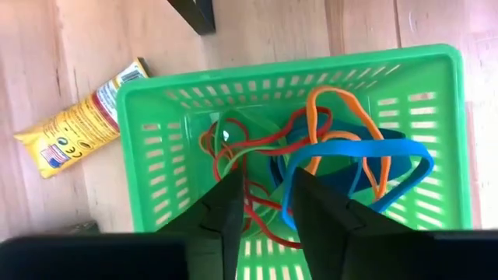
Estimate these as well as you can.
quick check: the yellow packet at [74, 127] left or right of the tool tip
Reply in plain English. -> To line up with the yellow packet at [74, 127], the gripper must shift left.
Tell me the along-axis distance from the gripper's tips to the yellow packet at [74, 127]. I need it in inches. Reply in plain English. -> Along the gripper's pointing direction, the yellow packet at [74, 127] lies ahead of the fingertips by 1.9 in.
